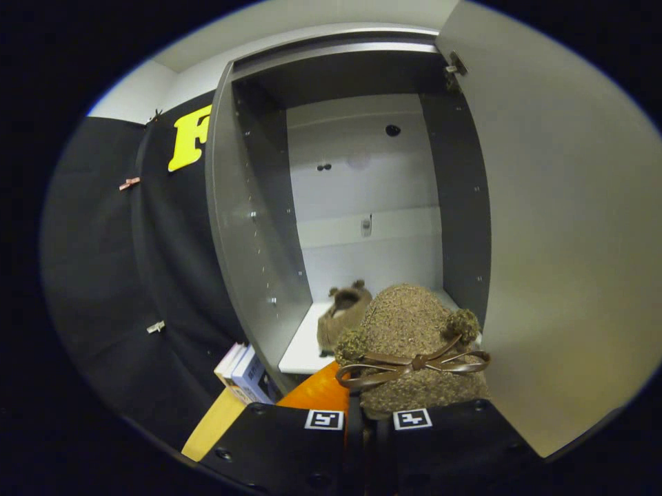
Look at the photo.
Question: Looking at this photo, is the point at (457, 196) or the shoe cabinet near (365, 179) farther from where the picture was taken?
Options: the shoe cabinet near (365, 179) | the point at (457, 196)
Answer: the shoe cabinet near (365, 179)

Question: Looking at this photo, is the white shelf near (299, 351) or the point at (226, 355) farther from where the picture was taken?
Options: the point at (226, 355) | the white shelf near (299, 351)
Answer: the point at (226, 355)

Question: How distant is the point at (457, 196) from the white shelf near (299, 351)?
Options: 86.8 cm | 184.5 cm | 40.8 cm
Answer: 40.8 cm

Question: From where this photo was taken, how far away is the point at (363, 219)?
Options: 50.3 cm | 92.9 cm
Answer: 50.3 cm

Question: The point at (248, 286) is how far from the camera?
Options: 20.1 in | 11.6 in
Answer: 11.6 in

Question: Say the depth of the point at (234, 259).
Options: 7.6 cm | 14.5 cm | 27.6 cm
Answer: 27.6 cm

